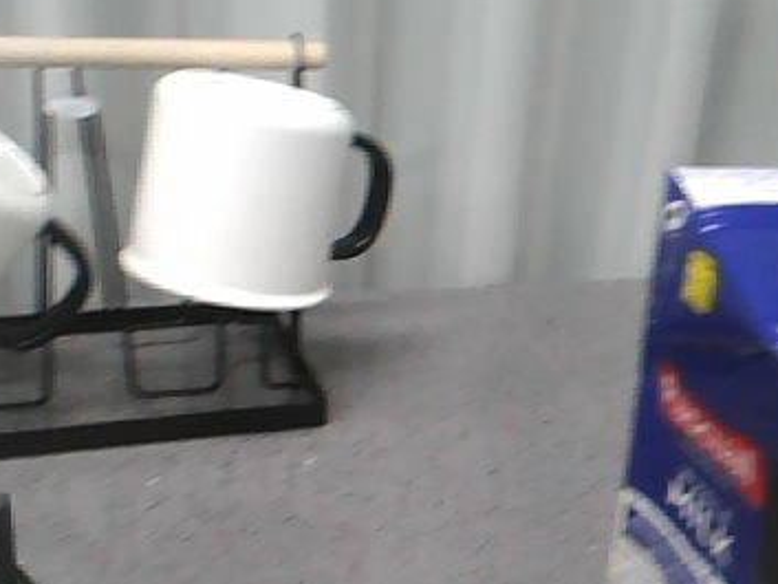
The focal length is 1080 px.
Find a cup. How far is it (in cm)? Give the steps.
Pixel: (243, 153)
Edge pixels: (239, 306), (283, 83)
Size in the image = √((283 − 239)² + (306 − 83)²) = 227 px
True size ≈ 9.3 cm
Depth = focal length × true size / size in the image = 1080 × 9.3 / 227 = 44.2 cm
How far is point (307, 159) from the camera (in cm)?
44.1
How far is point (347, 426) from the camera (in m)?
0.539
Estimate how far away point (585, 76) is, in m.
0.679
